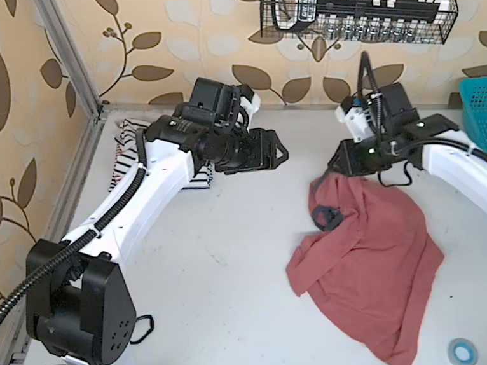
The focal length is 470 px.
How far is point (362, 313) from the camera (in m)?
0.892
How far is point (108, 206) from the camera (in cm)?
51.8
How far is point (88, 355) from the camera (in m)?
0.472
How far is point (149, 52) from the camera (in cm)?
112.6
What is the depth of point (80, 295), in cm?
50.3
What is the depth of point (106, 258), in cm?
46.6
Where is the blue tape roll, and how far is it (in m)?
(462, 351), 0.843 m
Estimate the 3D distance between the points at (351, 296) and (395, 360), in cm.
13.7
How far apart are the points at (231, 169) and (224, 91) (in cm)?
13.5
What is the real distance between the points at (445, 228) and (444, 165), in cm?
40.1
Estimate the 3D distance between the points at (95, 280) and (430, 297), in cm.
66.6
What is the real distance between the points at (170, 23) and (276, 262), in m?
0.586
